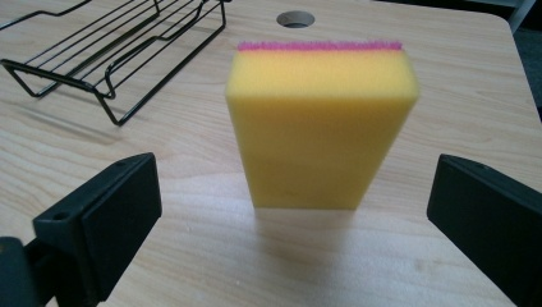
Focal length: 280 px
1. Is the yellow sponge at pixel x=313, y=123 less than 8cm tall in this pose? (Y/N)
N
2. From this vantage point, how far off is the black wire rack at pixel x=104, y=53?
Roughly 32.5cm from the viewpoint.
